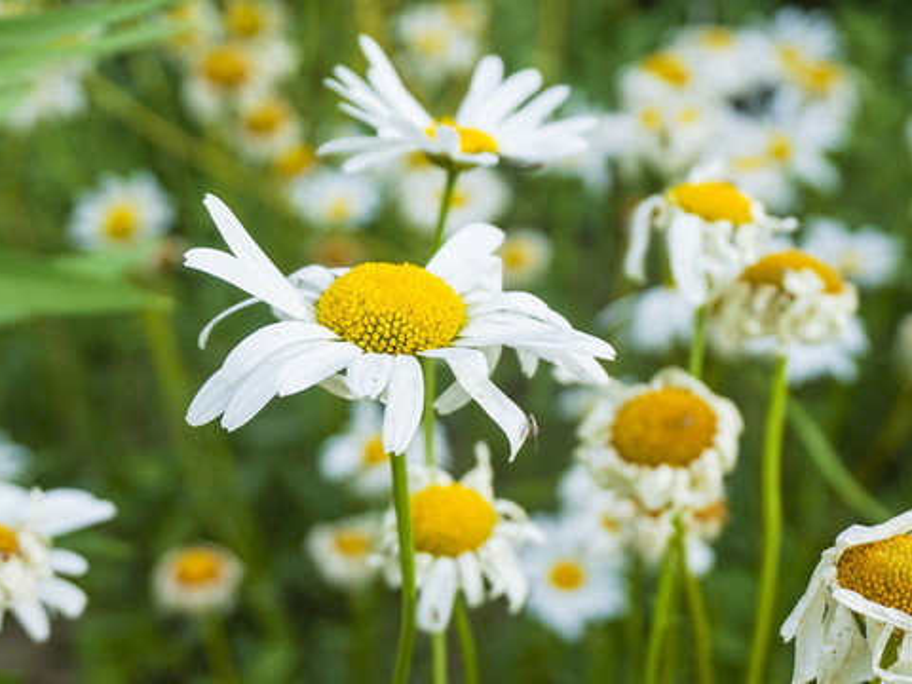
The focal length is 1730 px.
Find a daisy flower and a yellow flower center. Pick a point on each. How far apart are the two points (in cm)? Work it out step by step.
Daisy flower: pixel (382, 333), depth ≈ 24.2 cm
Yellow flower center: pixel (392, 308), depth ≈ 24.2 cm
Difference across the image ≈ 0.4 cm
Depth difference = 24.2 - 24.2 = 0.0 cm
Total distance = √(difference across the image² + depth difference²) = √(0.4² + 0.0²) = 0.4 cm
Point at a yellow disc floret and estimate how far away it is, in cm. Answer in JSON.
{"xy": [911, 576], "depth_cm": 22.8}
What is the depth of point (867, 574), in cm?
23.0
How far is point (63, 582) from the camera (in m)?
0.307
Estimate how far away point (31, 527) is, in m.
0.303
